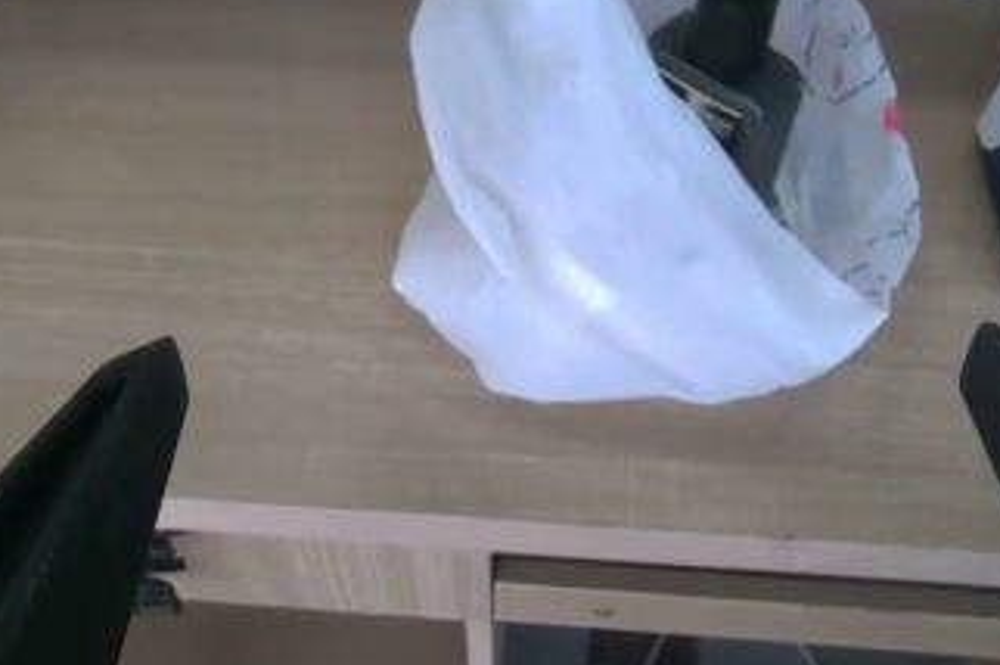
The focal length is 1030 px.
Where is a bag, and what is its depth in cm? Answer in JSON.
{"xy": [604, 268], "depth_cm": 38.5}
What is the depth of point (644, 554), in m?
0.410
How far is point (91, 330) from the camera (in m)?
0.451
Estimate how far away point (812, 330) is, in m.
0.375
